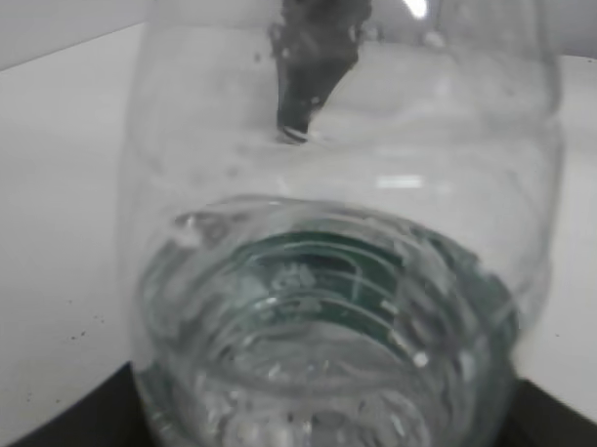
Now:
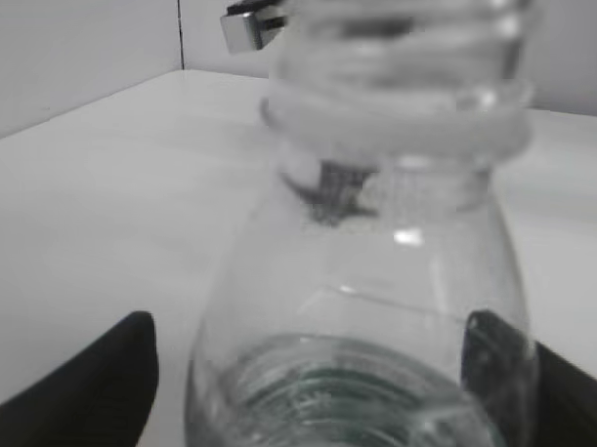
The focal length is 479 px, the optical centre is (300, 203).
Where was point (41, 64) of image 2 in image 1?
out of view
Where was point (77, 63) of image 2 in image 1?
[38, 11]
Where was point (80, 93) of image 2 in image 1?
[43, 43]
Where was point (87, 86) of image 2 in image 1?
[50, 35]
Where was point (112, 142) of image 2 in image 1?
[78, 89]
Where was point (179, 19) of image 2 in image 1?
out of view
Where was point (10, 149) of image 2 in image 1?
out of view
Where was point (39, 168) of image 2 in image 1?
out of view
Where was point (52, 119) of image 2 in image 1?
[13, 69]
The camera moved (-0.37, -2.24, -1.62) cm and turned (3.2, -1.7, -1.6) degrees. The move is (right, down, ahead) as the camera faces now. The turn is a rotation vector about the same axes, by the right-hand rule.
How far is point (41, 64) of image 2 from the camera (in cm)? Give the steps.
Match in image 1: out of view, so can't triangulate
Estimated depth ≈ 47.5 cm
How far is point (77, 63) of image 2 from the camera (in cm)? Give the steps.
Match in image 1: (38, 11)
Lens distortion: small
Corrected for the turn = (38, 11) rotated by (-3.2, 1.7, 1.6) degrees = (66, 37)
Shift in y = 37 - 63 = -26 px
Pixels from centre = 37 - 203 = -166 px
Depth = (focal length · move down - pixels from centre · move ahead) / shift = (479 · (-2.24) - (-166) · (-1.62)) / (-26) = (-1072.96 - 268.92) / (-26) = -1341.88 / (-26) = 51.6 cm
